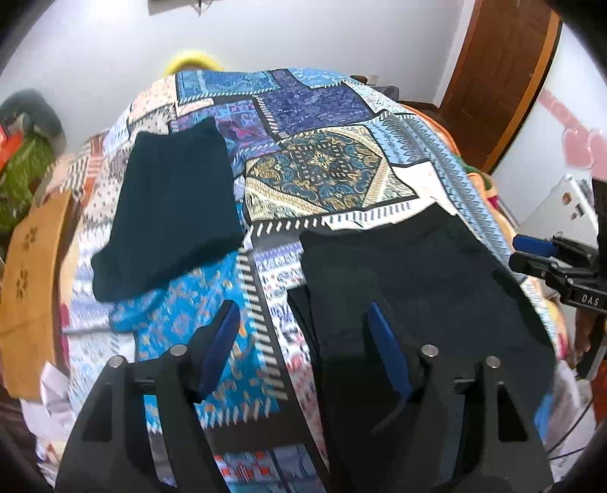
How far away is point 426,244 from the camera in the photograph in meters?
0.208

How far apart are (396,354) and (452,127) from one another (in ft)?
7.954

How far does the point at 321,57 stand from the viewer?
114.4cm

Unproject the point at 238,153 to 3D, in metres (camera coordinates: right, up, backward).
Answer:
(-0.107, 0.149, -0.349)

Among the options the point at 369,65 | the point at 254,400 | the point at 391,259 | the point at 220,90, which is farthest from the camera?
the point at 369,65

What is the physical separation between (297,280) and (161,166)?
1.036 ft

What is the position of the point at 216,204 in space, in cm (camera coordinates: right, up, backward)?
(-10.9, 5.1, -27.3)

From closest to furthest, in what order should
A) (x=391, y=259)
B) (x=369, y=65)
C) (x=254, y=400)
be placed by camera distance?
(x=254, y=400), (x=391, y=259), (x=369, y=65)

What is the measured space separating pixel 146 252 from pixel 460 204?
0.495 metres

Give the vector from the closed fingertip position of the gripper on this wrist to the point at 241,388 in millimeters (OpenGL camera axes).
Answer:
(-50, -79, -23)

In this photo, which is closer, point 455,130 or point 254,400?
point 254,400

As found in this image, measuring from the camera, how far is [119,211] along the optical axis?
285mm

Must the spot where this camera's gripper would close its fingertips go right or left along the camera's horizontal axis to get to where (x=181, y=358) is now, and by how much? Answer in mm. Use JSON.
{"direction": "left", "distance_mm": 43}

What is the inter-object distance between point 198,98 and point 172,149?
172 millimetres

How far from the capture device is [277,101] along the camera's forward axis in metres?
0.460

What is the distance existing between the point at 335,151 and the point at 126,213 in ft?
1.111

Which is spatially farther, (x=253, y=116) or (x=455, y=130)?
(x=455, y=130)

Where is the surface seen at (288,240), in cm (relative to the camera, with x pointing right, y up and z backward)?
(-1.6, 0.4, -23.2)

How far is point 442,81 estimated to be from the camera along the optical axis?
1.554 m

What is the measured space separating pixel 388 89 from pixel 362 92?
1234 millimetres

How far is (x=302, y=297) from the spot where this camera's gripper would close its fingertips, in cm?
5.7

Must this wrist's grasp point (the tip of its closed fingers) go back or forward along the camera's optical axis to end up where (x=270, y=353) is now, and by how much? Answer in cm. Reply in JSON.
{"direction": "forward", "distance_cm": 3.7}

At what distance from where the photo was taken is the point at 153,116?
0.388m

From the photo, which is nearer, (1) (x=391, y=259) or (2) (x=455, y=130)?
(1) (x=391, y=259)

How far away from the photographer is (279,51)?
40.27 inches

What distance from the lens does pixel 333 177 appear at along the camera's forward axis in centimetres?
30.9

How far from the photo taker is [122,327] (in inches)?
8.63
